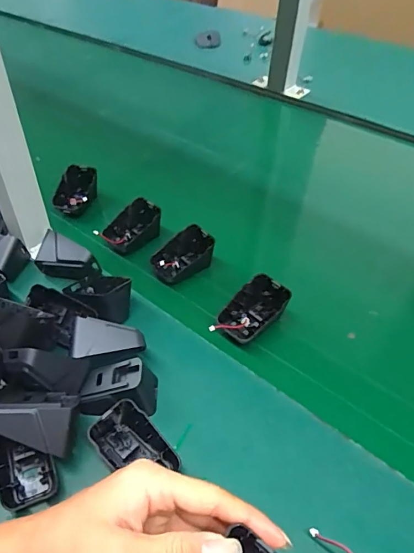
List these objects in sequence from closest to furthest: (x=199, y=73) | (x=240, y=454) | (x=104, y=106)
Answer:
(x=240, y=454), (x=104, y=106), (x=199, y=73)

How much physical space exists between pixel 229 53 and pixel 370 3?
20.49 inches

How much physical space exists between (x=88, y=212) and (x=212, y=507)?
45.8 centimetres

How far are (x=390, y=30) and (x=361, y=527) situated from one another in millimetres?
1312

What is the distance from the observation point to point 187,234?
1.722ft

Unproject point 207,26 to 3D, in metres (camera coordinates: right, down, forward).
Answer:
(-0.015, -0.564, 1.081)

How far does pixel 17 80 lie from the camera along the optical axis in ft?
2.87

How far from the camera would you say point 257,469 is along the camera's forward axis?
1.111 feet

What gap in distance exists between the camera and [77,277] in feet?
1.58

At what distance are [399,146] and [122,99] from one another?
500 mm

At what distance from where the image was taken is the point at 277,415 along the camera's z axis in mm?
375

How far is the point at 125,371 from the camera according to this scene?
37.5 centimetres

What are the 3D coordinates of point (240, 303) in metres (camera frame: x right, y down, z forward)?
(0.029, 0.033, 0.462)

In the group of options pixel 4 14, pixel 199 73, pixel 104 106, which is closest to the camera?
pixel 104 106

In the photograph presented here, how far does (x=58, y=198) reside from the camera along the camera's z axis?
0.58 metres

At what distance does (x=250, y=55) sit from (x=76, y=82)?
0.37 metres

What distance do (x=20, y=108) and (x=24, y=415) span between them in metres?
0.78

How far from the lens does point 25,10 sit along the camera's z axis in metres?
1.14

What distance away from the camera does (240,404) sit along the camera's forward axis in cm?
38.4

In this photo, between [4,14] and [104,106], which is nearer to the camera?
[104,106]

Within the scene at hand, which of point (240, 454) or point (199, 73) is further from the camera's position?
point (199, 73)

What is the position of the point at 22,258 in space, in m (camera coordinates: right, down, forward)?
(-0.224, -0.017, 0.502)
